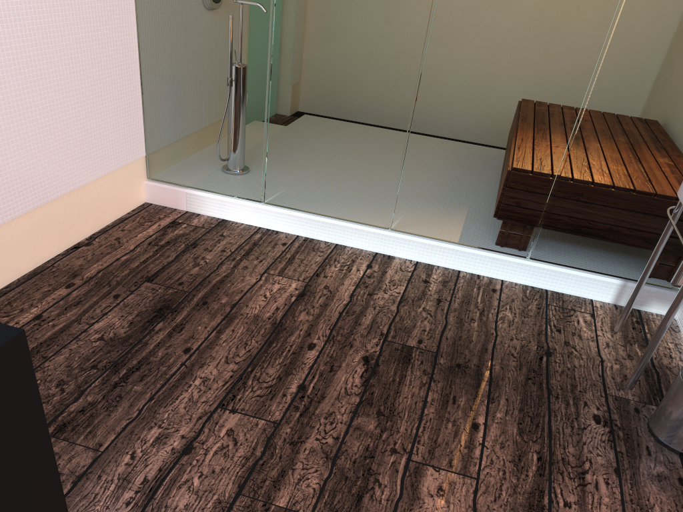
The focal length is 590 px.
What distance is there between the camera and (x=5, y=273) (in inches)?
93.5

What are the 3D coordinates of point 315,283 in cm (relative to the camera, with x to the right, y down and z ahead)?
(-12, 2, 268)

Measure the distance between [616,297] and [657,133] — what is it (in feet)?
2.55

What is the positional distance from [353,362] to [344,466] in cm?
50

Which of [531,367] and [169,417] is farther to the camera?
[531,367]

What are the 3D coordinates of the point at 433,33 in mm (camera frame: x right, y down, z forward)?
(380, -1020, 2451)

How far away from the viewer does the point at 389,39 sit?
2510 millimetres

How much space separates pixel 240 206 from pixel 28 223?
1.02 metres

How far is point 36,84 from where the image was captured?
7.48 feet

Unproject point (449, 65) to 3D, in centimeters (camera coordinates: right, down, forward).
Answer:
(46, -90, 249)

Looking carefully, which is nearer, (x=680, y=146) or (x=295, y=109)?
(x=680, y=146)

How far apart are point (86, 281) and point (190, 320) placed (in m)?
0.53

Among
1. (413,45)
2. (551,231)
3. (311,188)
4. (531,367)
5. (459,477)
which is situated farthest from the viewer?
(311,188)

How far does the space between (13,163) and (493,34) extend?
1954 millimetres

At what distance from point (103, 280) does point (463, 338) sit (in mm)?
1536

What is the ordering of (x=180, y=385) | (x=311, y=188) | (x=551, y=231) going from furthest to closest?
1. (x=311, y=188)
2. (x=551, y=231)
3. (x=180, y=385)

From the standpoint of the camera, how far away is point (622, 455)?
195 cm

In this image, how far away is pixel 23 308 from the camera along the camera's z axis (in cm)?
228

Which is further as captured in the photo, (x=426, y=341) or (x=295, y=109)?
(x=295, y=109)

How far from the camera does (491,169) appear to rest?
8.72 ft

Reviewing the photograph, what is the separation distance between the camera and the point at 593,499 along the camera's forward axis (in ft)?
5.82

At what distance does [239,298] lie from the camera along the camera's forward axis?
2.50 m

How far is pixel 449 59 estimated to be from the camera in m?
2.48
